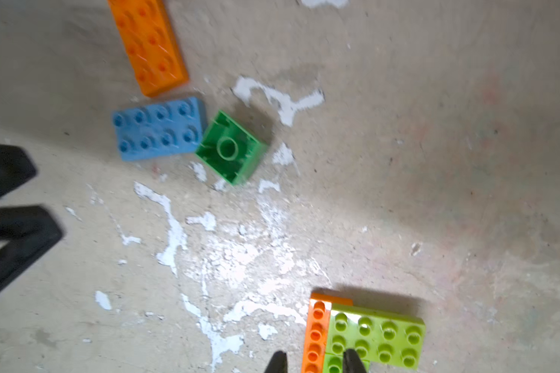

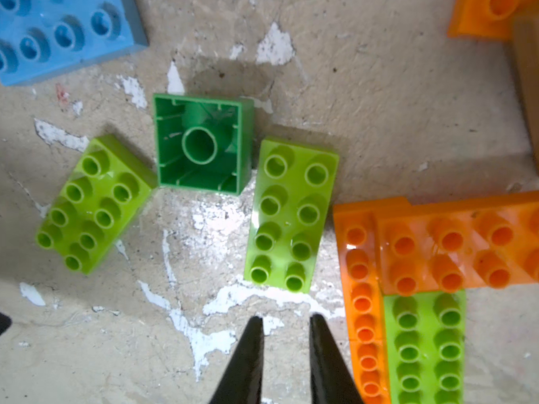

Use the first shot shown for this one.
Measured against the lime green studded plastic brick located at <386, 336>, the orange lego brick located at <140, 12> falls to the left in the image.
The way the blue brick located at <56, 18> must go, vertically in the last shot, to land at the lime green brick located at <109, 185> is down.
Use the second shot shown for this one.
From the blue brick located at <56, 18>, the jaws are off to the right as seen in the photo.
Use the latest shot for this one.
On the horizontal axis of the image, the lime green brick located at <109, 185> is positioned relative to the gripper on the left.
